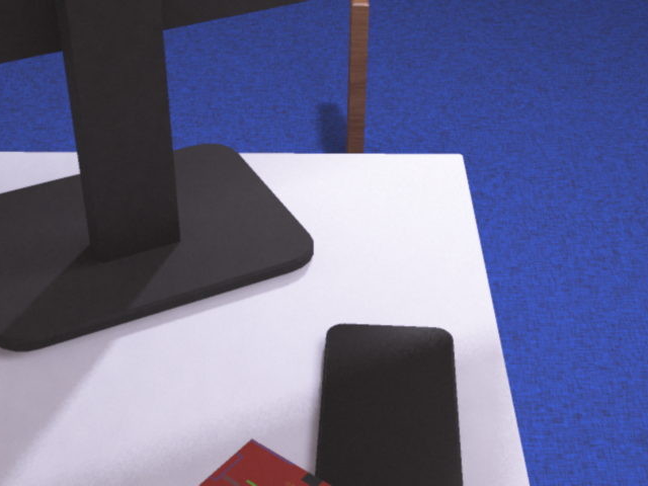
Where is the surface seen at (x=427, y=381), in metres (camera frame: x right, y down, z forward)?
(0.059, 0.079, 0.619)

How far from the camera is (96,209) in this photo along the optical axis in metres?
0.680

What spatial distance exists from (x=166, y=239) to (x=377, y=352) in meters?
0.171

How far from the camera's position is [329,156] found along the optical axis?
835 millimetres

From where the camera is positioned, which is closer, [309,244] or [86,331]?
[86,331]

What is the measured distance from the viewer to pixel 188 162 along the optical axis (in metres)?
0.807

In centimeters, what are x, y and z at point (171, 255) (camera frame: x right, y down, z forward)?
(-10.0, 0.8, 71.2)

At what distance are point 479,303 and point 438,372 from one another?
0.081 metres

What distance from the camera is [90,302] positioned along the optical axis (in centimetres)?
67.1

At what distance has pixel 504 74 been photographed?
2661 mm

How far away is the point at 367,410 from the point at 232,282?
141 mm

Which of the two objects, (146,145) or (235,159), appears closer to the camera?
(146,145)

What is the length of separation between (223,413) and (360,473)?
0.092m

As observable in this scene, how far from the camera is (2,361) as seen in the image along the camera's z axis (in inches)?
25.22

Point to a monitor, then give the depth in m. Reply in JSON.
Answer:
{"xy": [124, 167], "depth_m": 0.673}

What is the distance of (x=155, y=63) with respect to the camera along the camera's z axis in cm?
64.5

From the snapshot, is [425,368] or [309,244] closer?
[425,368]

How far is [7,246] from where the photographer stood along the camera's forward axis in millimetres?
718
